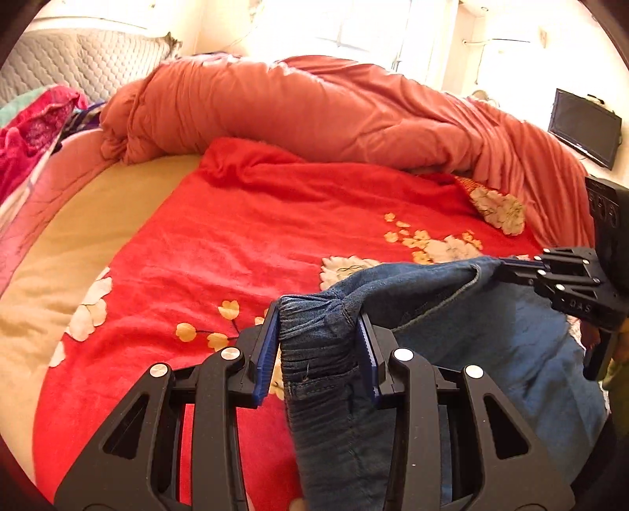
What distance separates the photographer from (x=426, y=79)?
84.00 inches

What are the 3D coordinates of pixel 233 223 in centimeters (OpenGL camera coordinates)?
(-10.3, 3.6, -30.0)

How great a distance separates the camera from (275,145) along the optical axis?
44.5 cm

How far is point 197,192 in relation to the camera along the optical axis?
0.342 meters

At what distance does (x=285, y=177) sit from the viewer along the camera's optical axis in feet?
1.294

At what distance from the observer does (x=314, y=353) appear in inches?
4.17

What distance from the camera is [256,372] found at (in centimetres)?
7.2

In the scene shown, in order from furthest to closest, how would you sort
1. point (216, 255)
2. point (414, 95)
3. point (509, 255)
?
point (414, 95), point (509, 255), point (216, 255)

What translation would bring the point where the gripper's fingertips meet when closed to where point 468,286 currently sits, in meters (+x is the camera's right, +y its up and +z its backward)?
(0.108, 0.010, -0.013)

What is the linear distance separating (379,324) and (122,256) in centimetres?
26.0

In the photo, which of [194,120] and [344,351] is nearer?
[344,351]

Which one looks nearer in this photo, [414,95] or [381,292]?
[381,292]

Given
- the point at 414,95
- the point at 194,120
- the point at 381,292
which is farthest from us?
the point at 414,95

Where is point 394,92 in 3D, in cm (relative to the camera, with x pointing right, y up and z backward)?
(20.9, 41.0, -50.5)

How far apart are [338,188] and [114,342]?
0.391 m

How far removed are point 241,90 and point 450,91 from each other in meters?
3.142

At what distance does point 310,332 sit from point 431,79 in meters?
3.235

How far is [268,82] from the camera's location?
392mm

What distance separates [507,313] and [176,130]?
0.639 meters

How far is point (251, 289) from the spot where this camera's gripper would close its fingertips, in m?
0.106

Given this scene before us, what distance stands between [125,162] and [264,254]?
51.8 centimetres

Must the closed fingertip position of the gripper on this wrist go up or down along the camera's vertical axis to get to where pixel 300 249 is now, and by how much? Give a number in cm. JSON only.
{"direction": "up", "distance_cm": 3.6}

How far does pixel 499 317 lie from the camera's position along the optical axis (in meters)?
0.153

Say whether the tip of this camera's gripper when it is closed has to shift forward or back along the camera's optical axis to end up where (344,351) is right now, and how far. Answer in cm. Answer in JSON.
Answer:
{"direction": "back", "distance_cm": 2.4}

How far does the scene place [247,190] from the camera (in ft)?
1.253

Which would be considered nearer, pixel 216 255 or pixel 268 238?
pixel 216 255

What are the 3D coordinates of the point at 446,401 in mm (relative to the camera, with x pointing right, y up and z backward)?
(47, -53, -63)
